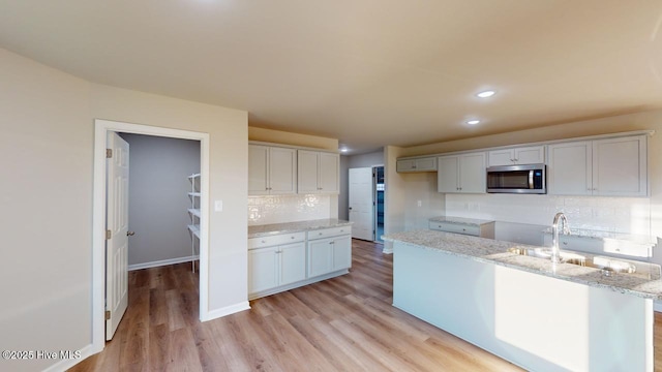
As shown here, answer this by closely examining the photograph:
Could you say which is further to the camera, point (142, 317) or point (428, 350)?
point (142, 317)

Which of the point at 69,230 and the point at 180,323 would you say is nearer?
the point at 69,230

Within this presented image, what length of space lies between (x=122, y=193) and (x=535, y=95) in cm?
448

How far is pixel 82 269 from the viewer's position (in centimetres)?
226

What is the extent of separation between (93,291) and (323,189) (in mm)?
3015

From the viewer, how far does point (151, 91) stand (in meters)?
2.53

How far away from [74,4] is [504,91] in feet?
10.5

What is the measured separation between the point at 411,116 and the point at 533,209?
254cm

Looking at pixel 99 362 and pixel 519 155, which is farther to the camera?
pixel 519 155

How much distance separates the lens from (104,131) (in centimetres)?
237

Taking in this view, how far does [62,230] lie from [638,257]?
5.82 m

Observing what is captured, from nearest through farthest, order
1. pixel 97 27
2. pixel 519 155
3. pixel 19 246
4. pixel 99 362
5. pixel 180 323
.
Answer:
pixel 97 27
pixel 19 246
pixel 99 362
pixel 180 323
pixel 519 155

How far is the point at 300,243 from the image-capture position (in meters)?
3.81

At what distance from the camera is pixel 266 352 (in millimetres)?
2352

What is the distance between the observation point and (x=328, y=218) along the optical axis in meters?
4.85

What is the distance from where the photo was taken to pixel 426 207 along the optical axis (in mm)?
5598

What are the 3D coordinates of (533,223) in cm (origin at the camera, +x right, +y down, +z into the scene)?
(313, 59, 404)

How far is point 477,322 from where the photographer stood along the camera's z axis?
2439mm

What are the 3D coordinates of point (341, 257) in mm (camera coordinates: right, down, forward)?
(178, 1180, 4273)

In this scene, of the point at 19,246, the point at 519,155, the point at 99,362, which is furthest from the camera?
the point at 519,155

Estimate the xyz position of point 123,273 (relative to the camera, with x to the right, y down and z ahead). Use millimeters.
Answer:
(-2333, 983, 2928)

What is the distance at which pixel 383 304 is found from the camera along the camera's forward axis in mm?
3291

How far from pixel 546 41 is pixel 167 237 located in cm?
584
